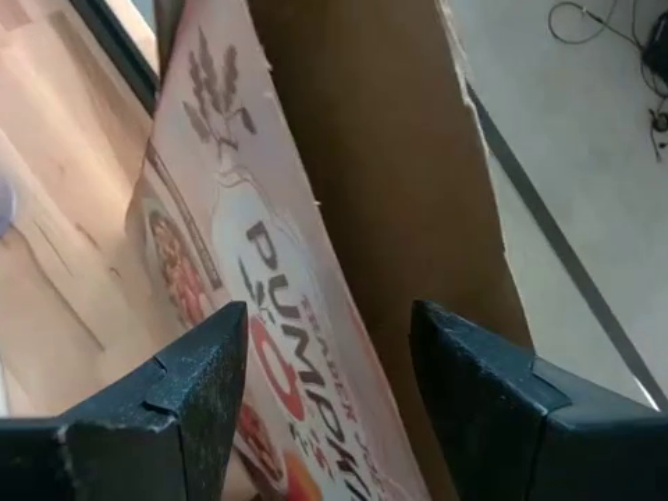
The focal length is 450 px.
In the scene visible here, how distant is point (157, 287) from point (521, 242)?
145.3 centimetres

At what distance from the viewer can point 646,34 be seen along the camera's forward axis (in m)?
1.960

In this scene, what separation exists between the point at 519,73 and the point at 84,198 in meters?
1.708

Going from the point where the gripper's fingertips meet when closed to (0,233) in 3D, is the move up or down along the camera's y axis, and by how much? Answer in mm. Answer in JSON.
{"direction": "up", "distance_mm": 32}

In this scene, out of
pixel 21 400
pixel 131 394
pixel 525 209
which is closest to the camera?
pixel 131 394

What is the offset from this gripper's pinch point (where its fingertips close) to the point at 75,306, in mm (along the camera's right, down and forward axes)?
(-191, 22, 206)

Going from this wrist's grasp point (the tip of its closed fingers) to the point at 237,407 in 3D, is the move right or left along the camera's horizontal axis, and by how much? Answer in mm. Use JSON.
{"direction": "left", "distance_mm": 21}

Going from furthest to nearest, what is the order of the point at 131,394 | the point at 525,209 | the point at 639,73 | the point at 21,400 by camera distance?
the point at 639,73
the point at 525,209
the point at 21,400
the point at 131,394

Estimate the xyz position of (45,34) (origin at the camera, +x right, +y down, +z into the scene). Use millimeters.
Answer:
(-227, -170, 334)

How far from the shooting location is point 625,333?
1.690m

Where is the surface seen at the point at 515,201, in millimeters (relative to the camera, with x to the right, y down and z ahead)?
(611, -168, 1585)

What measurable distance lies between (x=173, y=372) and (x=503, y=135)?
170.5 cm

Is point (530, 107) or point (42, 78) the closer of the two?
point (42, 78)

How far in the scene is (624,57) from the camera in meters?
1.894

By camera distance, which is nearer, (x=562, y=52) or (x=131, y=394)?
(x=131, y=394)

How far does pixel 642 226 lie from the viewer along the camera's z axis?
179.4 cm

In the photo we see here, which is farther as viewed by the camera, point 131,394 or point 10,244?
point 10,244

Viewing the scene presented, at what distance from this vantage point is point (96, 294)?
1.057ft

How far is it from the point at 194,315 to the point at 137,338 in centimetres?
10.7

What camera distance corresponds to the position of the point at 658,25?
1954 mm

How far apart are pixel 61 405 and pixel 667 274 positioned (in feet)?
6.861

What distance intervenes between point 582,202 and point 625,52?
2.331 ft

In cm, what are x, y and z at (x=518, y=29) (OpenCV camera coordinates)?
(67.2, -81.0, 170.9)

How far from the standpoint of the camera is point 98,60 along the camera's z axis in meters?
0.346

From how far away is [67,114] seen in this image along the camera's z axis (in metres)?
0.332

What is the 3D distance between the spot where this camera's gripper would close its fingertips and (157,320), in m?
0.266

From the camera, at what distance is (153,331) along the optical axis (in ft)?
1.093
